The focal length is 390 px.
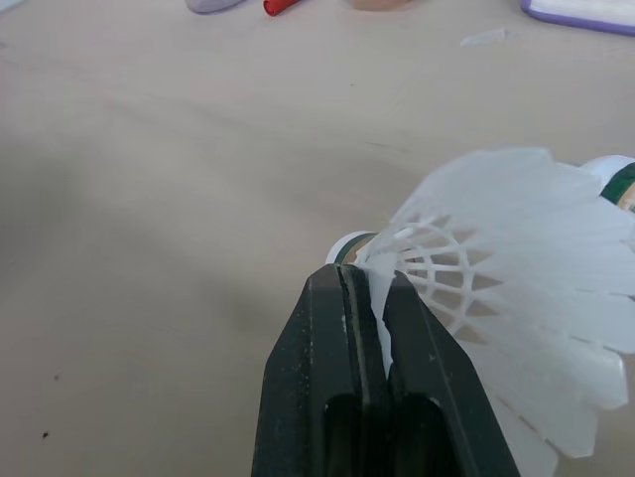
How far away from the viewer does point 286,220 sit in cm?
16.8

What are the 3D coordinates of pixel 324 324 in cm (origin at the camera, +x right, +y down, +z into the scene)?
(0.1, 1.5, 6.6)

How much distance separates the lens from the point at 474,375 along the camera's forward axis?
0.062m

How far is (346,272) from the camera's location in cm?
8.3

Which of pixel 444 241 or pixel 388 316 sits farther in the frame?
pixel 444 241

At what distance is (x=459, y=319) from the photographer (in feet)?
0.357

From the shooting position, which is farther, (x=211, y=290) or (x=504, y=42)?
(x=504, y=42)

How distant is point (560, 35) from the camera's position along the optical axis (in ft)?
0.742

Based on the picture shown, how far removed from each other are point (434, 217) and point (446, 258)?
0.013 metres

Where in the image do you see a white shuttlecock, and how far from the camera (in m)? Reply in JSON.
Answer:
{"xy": [496, 269], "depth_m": 0.108}

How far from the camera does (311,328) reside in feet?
0.215

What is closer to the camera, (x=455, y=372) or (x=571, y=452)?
(x=455, y=372)

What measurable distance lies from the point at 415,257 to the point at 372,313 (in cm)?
5.0

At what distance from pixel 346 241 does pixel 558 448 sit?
0.084 m

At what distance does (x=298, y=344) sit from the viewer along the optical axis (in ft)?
0.217

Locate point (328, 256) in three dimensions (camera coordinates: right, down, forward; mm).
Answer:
(4, 7, 142)

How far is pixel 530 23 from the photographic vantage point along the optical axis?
0.242m

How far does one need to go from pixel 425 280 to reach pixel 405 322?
0.051m
